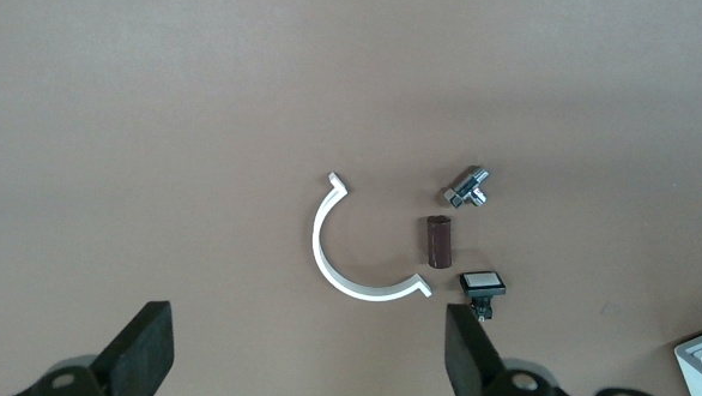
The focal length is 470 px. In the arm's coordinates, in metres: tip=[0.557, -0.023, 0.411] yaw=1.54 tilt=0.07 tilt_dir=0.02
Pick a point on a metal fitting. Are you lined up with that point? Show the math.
Metal fitting: pixel (467, 187)
Where the gripper would land: (328, 150)
Gap right in the image ≈ 0.169 m
Gap up in the image ≈ -0.047 m
Image right, in the arm's axes = (cos(yaw), sin(yaw)) = (cos(1.54), sin(1.54)) = (0.031, 1.000)
Image up, in the arm's axes = (-sin(yaw), cos(yaw)) = (-1.000, 0.031)
Move = gap right × image right + gap up × image up = 0.169 × (0.031, 1.000) + (-0.047) × (-1.000, 0.031) = (0.052, 0.168) m
New position = tip + move = (0.557, -0.023) + (0.052, 0.168) = (0.609, 0.145) m
Length of the move = √(0.052² + 0.168²) = 0.176 m
Lined up (within 0.02 m)? 0.176 ≥ 0.02, so no
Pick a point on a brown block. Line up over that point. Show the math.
Brown block: pixel (439, 240)
Where the gripper would land: (328, 150)
Gap right in the image ≈ 0.133 m
Gap up in the image ≈ -0.111 m
Image right, in the arm's axes = (cos(yaw), sin(yaw)) = (cos(1.54), sin(1.54)) = (0.031, 1.000)
Image up, in the arm's axes = (-sin(yaw), cos(yaw)) = (-1.000, 0.031)
Move = gap right × image right + gap up × image up = 0.133 × (0.031, 1.000) + (-0.111) × (-1.000, 0.031) = (0.115, 0.130) m
New position = tip + move = (0.557, -0.023) + (0.115, 0.130) = (0.672, 0.107) m
Length of the move = √(0.115² + 0.130²) = 0.174 m
Lined up to begin with (within 0.02 m)? 0.174 ≥ 0.02, so no
